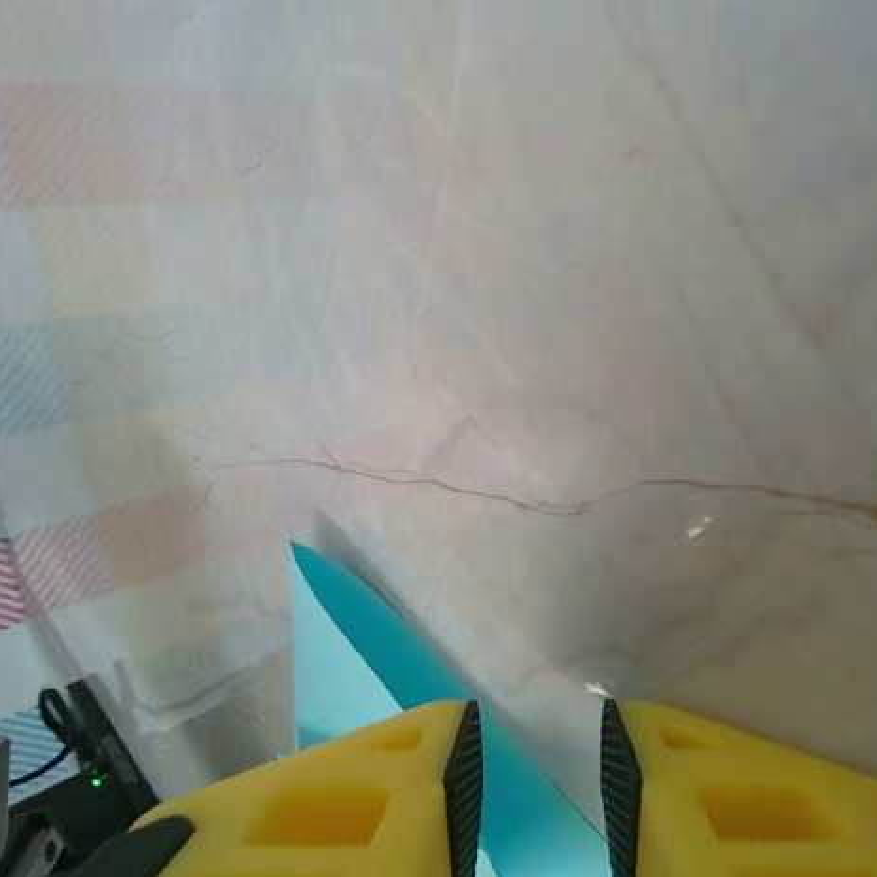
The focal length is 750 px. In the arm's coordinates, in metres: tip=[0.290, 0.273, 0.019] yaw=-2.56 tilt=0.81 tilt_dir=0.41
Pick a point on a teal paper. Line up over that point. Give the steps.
Teal paper: at (548, 853)
Spot straight below the gripper: (591, 704)
Offset right in the picture ≈ -0.003 m
Offset up in the picture ≈ -0.025 m
Picture right, in the arm's axes = (cos(yaw), sin(yaw)) = (cos(-2.56), sin(-2.56)) = (-0.836, -0.549)
Picture up, in the arm's axes = (-sin(yaw), cos(yaw)) = (0.549, -0.836)
Move = offset right * picture right + offset up * picture up = -0.003 * (-0.836, -0.549) + (-0.025) * (0.549, -0.836) = (-0.011, 0.023) m
New position = tip + move = (0.290, 0.273) + (-0.011, 0.023) = (0.279, 0.296) m
Length of the move = sqrt((-0.011)^2 + 0.023^2) = 0.025 m
Lined up already (within 0.02 m)? 0.025 >= 0.02, so no
